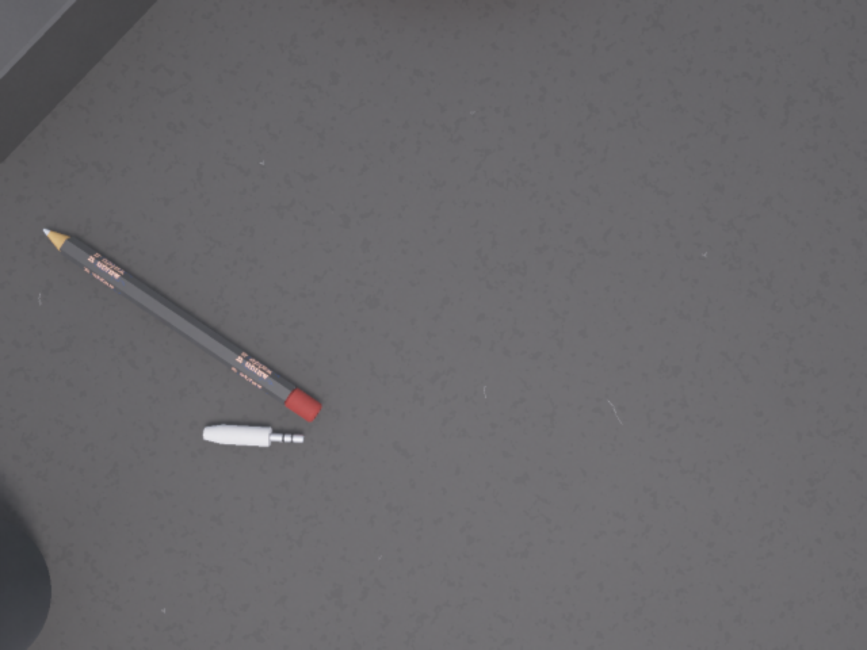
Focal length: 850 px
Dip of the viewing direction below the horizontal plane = 87°
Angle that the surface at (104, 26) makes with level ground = 90°
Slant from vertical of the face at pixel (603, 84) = 90°
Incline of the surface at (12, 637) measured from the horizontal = 88°
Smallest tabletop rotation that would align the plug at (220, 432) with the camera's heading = 88°
